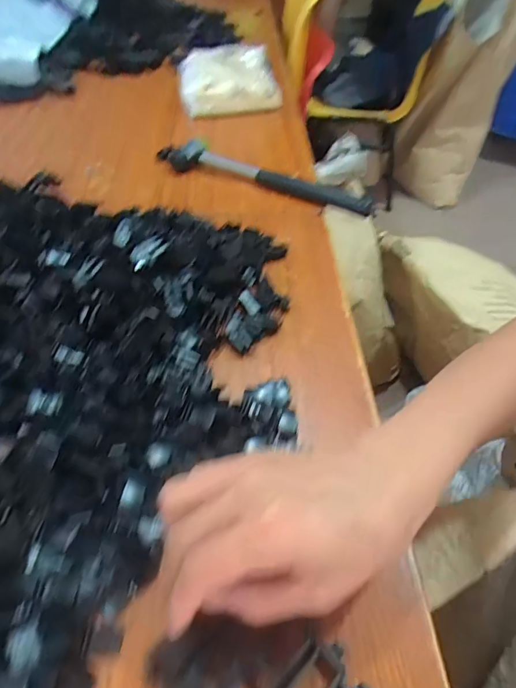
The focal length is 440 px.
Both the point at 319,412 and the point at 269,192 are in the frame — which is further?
the point at 269,192

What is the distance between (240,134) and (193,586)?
0.57 meters

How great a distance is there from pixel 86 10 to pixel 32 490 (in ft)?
3.55

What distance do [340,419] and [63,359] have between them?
19.0cm

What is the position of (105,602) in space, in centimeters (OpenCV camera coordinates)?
(-7.8, 13.2, 22.5)

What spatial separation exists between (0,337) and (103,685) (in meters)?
0.22

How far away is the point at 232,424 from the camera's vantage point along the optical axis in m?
0.29

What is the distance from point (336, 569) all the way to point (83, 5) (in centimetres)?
116.9

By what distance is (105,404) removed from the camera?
273 millimetres

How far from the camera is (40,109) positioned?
2.099 feet

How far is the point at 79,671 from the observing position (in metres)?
0.21

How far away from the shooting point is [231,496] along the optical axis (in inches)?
7.50

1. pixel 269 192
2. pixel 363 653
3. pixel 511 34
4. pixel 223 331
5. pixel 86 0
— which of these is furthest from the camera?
pixel 511 34

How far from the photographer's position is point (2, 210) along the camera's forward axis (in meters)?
0.36

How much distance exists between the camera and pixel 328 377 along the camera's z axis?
328 mm

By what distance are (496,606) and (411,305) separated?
62.2 centimetres

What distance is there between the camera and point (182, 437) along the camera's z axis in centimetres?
27.6

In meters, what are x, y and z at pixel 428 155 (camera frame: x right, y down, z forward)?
(0.559, -0.618, 1.446)

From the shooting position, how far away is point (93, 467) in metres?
0.25

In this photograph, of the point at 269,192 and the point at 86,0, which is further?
the point at 86,0

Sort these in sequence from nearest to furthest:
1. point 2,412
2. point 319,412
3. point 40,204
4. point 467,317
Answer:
point 2,412 < point 319,412 < point 40,204 < point 467,317

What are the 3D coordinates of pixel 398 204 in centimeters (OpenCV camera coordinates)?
(51.2, -50.8, 160.7)

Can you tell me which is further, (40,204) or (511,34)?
(511,34)
